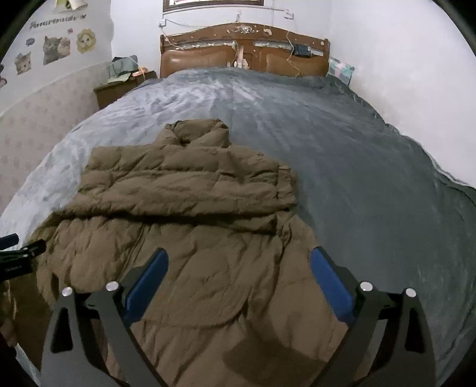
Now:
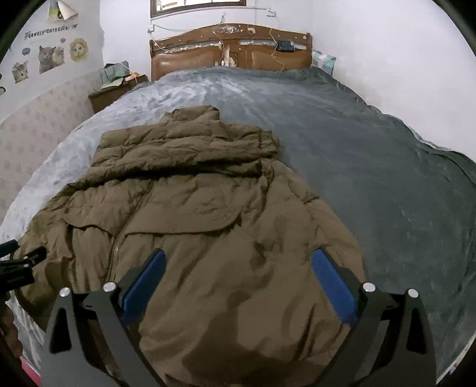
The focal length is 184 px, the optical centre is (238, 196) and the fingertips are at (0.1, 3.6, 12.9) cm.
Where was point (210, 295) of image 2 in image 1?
out of view
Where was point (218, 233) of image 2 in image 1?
[220, 326]
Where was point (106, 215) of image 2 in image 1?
[90, 278]
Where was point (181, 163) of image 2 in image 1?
[177, 213]
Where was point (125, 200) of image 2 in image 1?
[111, 254]
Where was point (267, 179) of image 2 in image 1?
[282, 241]
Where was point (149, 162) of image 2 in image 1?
[138, 205]
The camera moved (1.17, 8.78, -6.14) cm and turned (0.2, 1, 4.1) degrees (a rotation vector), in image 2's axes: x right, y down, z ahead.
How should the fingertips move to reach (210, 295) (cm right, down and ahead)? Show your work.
Match in image 1: out of view, so can't triangulate
Estimated depth: about 15.2 cm
Right of the camera: about -2.7 cm
Down from the camera: about 9.2 cm
Offset = (right, down, depth) - fingertips = (-2.7, 9.2, 15.2) - (0.1, 3.6, 12.9) = (-2.8, 5.6, 2.3) cm
Between the fingers? no
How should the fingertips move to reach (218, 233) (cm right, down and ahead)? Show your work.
Match in image 1: (220, 326)
Lens distortion: too large to triangulate
Estimated depth: about 20.8 cm
Right of the camera = (x - centre x) * depth / focal length = (218 - 238) * 20.8 / 184 = -2.3 cm
Down from the camera = (y - centre y) * depth / focal length = (233 - 196) * 20.8 / 184 = 4.2 cm
Offset = (right, down, depth) - fingertips = (-2.3, 4.2, 20.8) - (0.1, 3.6, 12.9) = (-2.4, 0.6, 7.9) cm
Between the fingers? no
